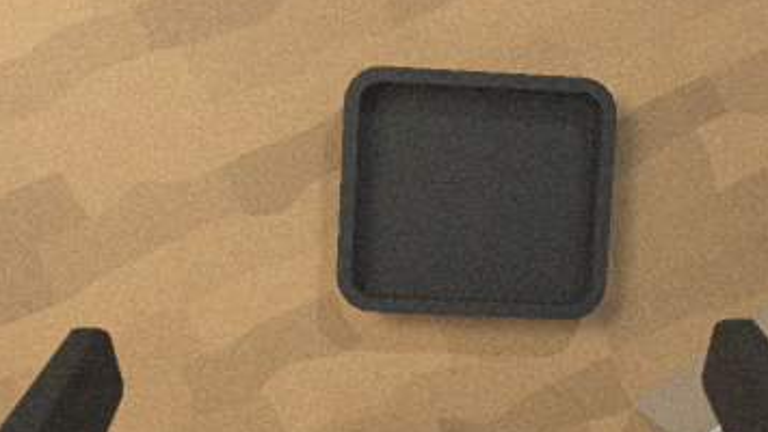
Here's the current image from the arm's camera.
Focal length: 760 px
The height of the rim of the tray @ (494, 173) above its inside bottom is 0.8 cm.
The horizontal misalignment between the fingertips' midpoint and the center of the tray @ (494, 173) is 3.6 cm.
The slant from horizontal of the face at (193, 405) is 0°.
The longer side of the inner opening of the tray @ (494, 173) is 6.4 cm.
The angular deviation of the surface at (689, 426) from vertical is 0°.
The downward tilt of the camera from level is 88°.
